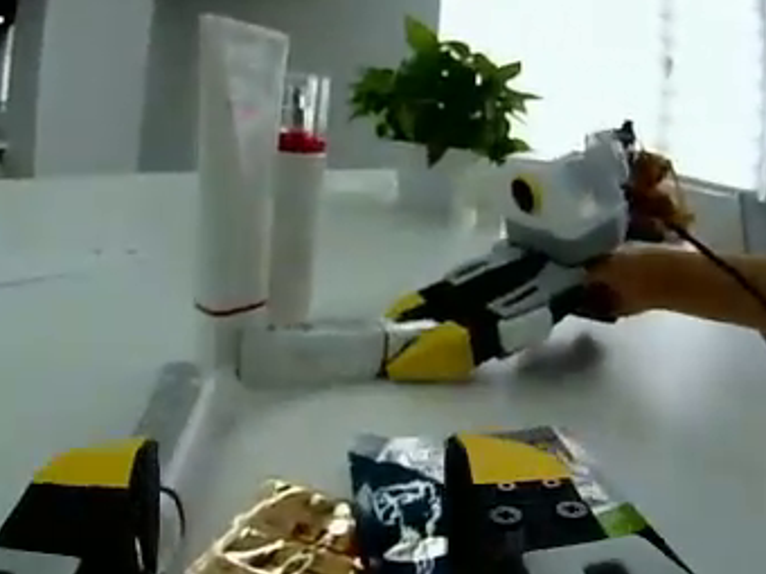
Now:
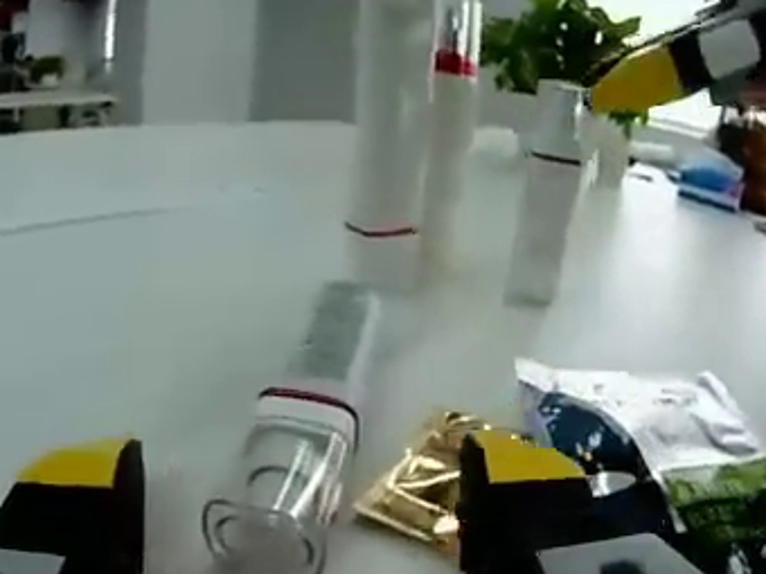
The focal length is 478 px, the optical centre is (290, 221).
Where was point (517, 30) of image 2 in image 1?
[396, 79]
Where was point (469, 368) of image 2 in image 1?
[307, 438]
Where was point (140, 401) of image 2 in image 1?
[8, 477]
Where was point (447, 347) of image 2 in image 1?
[288, 418]
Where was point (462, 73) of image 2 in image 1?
[310, 151]
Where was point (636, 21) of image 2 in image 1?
[516, 66]
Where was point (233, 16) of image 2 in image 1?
[125, 61]
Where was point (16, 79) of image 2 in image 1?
out of view
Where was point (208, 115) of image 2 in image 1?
[99, 162]
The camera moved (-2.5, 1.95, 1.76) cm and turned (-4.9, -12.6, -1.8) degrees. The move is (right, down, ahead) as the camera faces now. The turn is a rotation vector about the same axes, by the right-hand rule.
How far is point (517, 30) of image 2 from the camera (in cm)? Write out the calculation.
Same point in image 1: (396, 79)
Lens distortion: too large to triangulate
Depth by eye ~ 74.9 cm
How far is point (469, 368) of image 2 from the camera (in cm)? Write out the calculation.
Same point in image 1: (307, 438)
Lens distortion: too large to triangulate
Depth by eye ~ 17.8 cm
